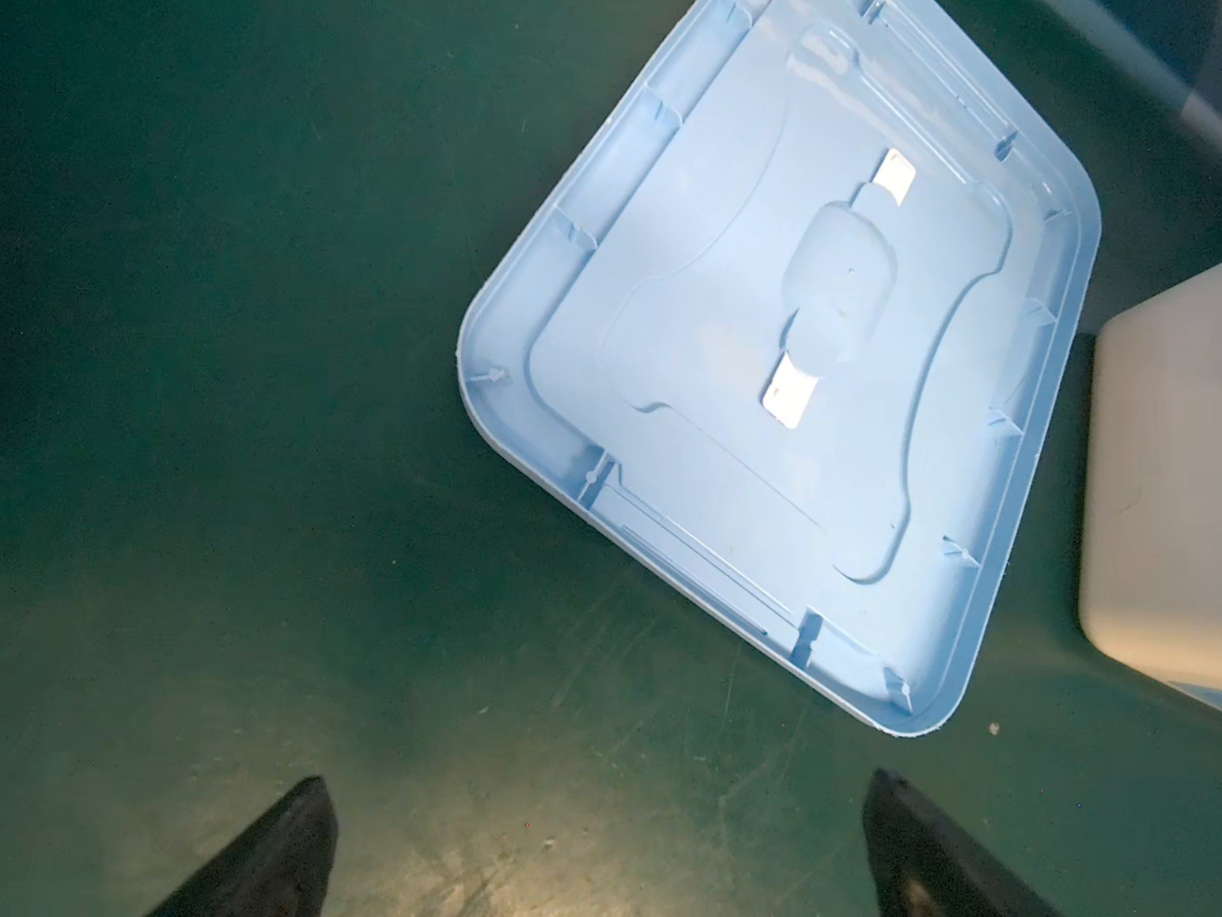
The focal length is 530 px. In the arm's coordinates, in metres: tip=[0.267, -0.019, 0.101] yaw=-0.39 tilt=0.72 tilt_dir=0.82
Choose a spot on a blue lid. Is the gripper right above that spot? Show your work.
Blue lid: at (766, 335)
Where the gripper would land: (507, 705)
Gap right in the image: about 0.105 m
Gap up in the image: about 0.135 m
Image right, in the arm's axes = (cos(yaw), sin(yaw)) = (cos(-0.39), sin(-0.39)) = (0.925, -0.380)
Image up, in the arm's axes = (-sin(yaw), cos(yaw)) = (0.380, 0.925)
Move = gap right * image right + gap up * image up = 0.105 * (0.925, -0.380) + 0.135 * (0.380, 0.925) = (0.148, 0.085) m
Goal = tip + move = (0.267, -0.019) + (0.148, 0.085) = (0.415, 0.066) m
Length of the move = sqrt(0.148^2 + 0.085^2) = 0.171 m
Lined up (within 0.02 m)? 0.171 >= 0.02, so no
